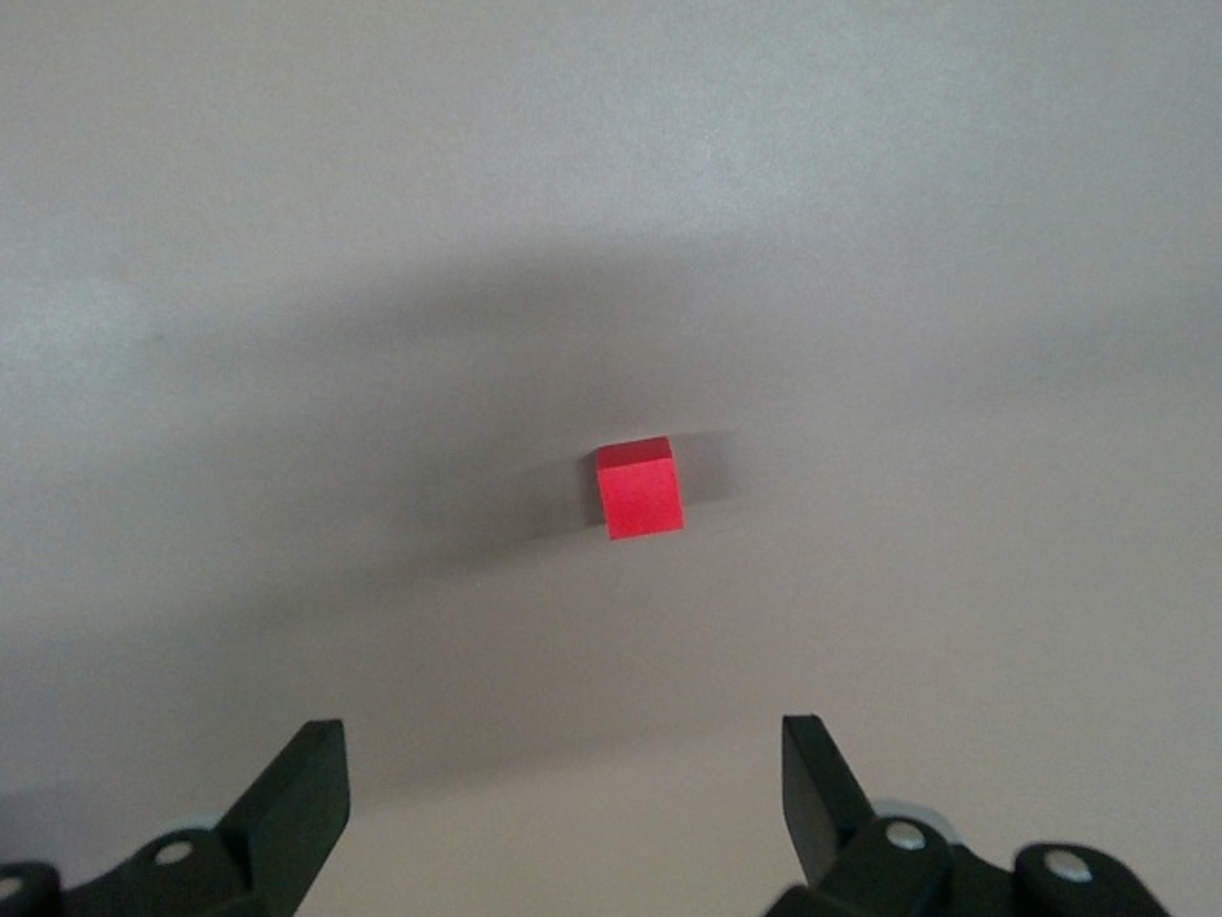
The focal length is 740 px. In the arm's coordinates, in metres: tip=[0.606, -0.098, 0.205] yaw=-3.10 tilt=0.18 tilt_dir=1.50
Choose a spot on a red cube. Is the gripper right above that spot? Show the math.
Red cube: pixel (634, 490)
Where the gripper would land: (595, 476)
Error right in the image: about 0.018 m
Error up in the image: about -0.006 m
Image right, in the arm's axes = (cos(yaw), sin(yaw)) = (cos(-3.10), sin(-3.10)) = (-0.999, -0.042)
Image up, in the arm's axes = (-sin(yaw), cos(yaw)) = (0.042, -0.999)
Move = error right * image right + error up * image up = 0.018 * (-0.999, -0.042) + (-0.006) * (0.042, -0.999) = (-0.018, 0.005) m
New position = tip + move = (0.606, -0.098) + (-0.018, 0.005) = (0.588, -0.093) m
Length of the move = sqrt((-0.018)^2 + 0.005^2) = 0.019 m
Lined up (within 0.02 m)? 0.019 < 0.02, so yes
